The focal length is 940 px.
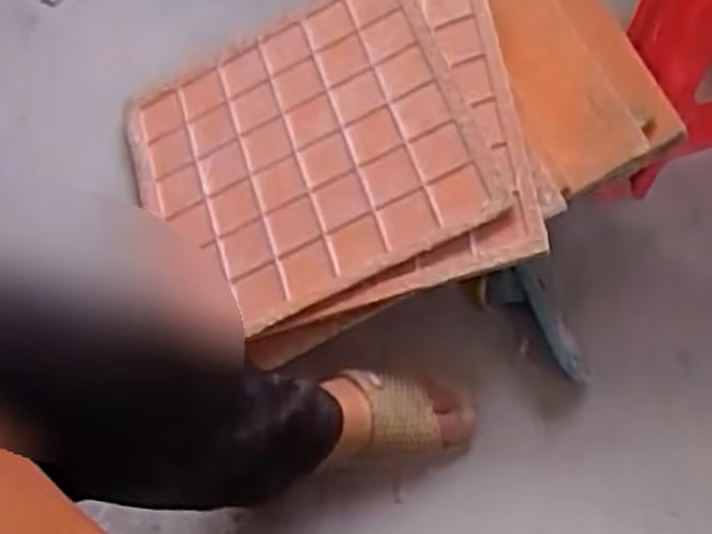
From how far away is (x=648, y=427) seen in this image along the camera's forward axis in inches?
36.90

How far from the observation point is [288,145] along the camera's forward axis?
935mm

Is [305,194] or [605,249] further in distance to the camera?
[605,249]

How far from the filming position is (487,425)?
0.93 metres

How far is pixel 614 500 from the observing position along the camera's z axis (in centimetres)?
88.9

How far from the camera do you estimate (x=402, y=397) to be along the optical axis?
2.883 ft

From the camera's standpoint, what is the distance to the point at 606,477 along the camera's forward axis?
905mm

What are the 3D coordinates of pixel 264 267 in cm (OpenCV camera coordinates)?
(-8.8, 0.1, 91.3)

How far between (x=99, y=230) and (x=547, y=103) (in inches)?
18.57

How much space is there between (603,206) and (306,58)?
36.3cm

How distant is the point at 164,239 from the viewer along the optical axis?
37.97 inches

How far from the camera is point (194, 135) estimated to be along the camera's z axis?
977 mm

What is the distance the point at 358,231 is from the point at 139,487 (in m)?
0.33

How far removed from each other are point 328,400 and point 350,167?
22.7 centimetres

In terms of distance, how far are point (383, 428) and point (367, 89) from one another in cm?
32.5

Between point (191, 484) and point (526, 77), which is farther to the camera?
point (526, 77)

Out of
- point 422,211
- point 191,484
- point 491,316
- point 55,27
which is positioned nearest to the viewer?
point 191,484

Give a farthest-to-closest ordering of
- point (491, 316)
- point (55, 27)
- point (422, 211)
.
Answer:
point (55, 27) > point (491, 316) > point (422, 211)

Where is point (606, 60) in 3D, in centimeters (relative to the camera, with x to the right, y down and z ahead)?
(23.7, -19.6, 88.9)

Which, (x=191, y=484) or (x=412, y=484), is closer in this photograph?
(x=191, y=484)

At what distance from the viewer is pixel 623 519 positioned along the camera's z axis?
87.5 centimetres

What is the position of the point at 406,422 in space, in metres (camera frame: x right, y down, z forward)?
(0.047, 0.144, 0.876)

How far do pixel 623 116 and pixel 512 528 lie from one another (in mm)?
385
